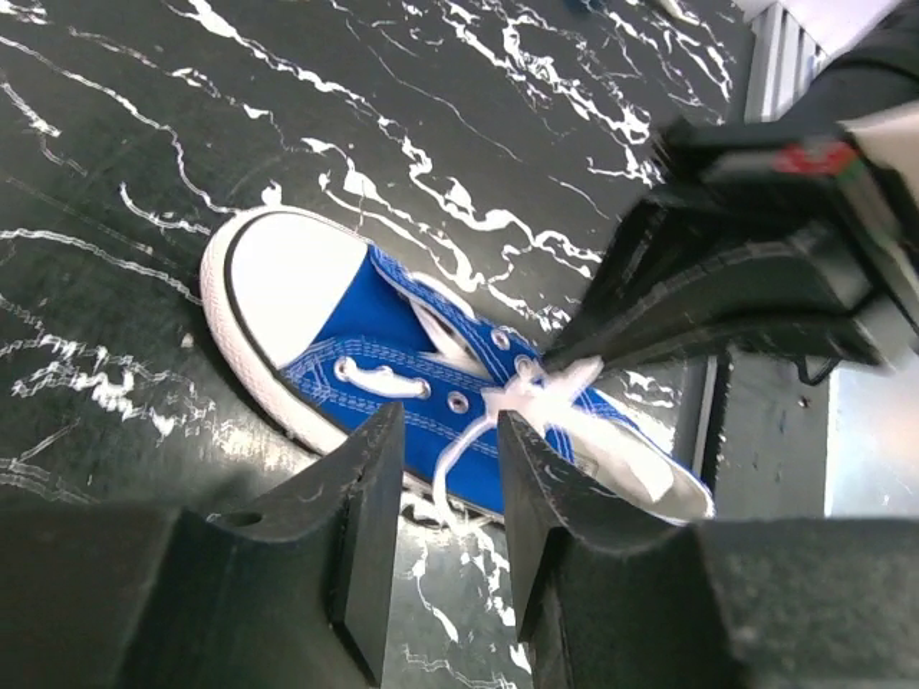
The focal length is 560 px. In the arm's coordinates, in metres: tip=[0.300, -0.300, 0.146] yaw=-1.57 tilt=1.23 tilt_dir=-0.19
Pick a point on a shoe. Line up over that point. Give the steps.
Shoe: at (323, 326)
Spot straight below the gripper: (325, 467)
Error right in the image ≈ -0.017 m
Error up in the image ≈ 0.052 m
Image right, in the arm's axes = (cos(yaw), sin(yaw)) = (cos(-1.57), sin(-1.57)) = (0.001, -1.000)
Image up, in the arm's axes = (-sin(yaw), cos(yaw)) = (1.000, 0.001)
Move = error right × image right + error up × image up = -0.017 × (0.001, -1.000) + 0.052 × (1.000, 0.001) = (0.052, 0.017) m
New position = tip + move = (0.300, -0.300) + (0.052, 0.017) = (0.352, -0.283) m
Length of the move = √(0.052² + 0.017²) = 0.055 m
Lined up to begin with (within 0.02 m)? 0.055 ≥ 0.02, so no
